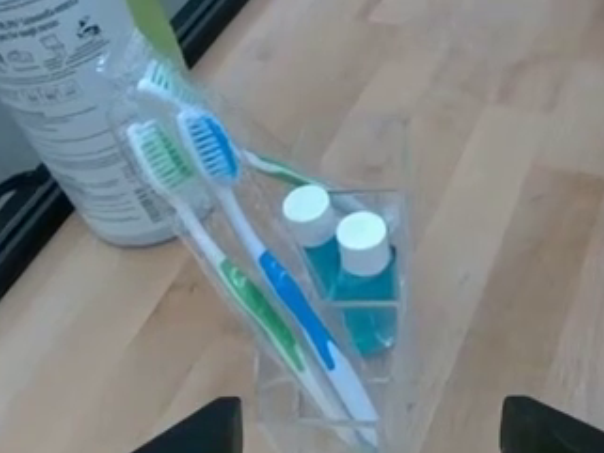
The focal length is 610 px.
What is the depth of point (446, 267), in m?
0.37
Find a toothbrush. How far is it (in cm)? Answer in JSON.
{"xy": [204, 134], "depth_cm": 23.5}
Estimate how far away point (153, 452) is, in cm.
8.2
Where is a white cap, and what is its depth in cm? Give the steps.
Pixel: (364, 235)
Edges: (359, 213), (368, 275)
Apparent span = √((368 - 359)² + (275 - 213)²) = 63 px
Actual span ≈ 2.8 cm
Depth = focal length × actual span / apparent span = 610 × 2.8 / 63 = 27.1 cm
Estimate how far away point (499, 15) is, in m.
0.49
